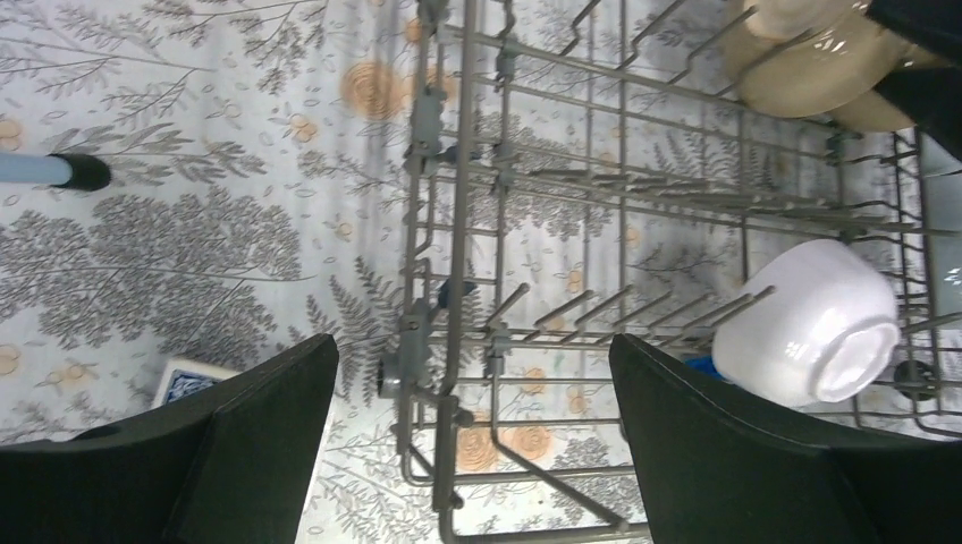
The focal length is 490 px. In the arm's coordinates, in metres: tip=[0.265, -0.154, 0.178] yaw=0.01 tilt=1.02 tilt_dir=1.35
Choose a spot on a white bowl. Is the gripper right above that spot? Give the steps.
White bowl: at (803, 348)
Spot straight below the gripper: (417, 335)
Offset right in the image: about 0.211 m
Offset up in the image: about -0.008 m
Image right, in the arm's axes = (cos(yaw), sin(yaw)) = (cos(0.01), sin(0.01)) = (1.000, 0.010)
Image up, in the arm's axes = (-sin(yaw), cos(yaw)) = (-0.010, 1.000)
Move = offset right * image right + offset up * image up = 0.211 * (1.000, 0.010) + (-0.008) * (-0.010, 1.000) = (0.211, -0.006) m
New position = tip + move = (0.265, -0.154) + (0.211, -0.006) = (0.476, -0.160) m
Distance to move = sqrt(0.211^2 + (-0.006)^2) = 0.211 m
Lined up (within 0.02 m)? 0.211 >= 0.02, so no
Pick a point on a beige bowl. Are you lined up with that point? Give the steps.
Beige bowl: at (826, 70)
Spot straight below the gripper: (417, 335)
Offset right in the image: about 0.251 m
Offset up in the image: about 0.164 m
Image right, in the arm's axes = (cos(yaw), sin(yaw)) = (cos(0.01), sin(0.01)) = (1.000, 0.010)
Image up, in the arm's axes = (-sin(yaw), cos(yaw)) = (-0.010, 1.000)
Move = offset right * image right + offset up * image up = 0.251 * (1.000, 0.010) + 0.164 * (-0.010, 1.000) = (0.249, 0.167) m
New position = tip + move = (0.265, -0.154) + (0.249, 0.167) = (0.514, 0.013) m
Distance to move = sqrt(0.249^2 + 0.167^2) = 0.300 m
Lined up (within 0.02 m)? 0.300 >= 0.02, so no
